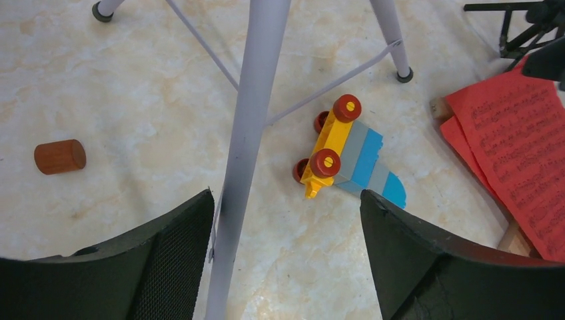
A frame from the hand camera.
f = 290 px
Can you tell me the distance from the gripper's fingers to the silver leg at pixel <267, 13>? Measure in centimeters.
It measures 8.7 cm.
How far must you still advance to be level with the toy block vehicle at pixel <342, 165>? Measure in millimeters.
Roughly 99 mm ahead of the tips.
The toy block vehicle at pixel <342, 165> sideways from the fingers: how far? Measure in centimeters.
From here, 5.4 cm right.
